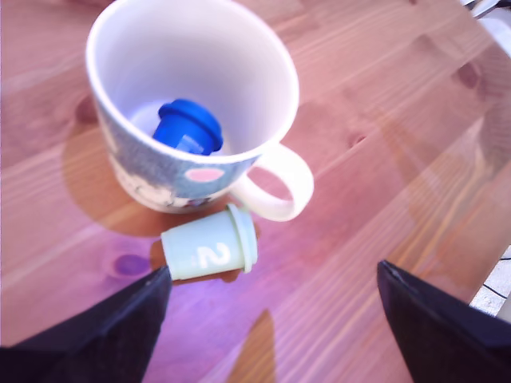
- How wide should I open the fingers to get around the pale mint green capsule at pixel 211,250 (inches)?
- 1.1 inches
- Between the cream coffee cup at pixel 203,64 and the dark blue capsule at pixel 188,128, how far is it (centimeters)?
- 3.7 centimeters
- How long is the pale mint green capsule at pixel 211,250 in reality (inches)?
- 1.7 inches
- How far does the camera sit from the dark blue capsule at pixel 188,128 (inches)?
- 6.9 inches
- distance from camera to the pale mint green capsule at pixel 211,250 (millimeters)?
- 172 millimeters
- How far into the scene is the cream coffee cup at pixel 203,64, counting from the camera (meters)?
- 0.186 meters
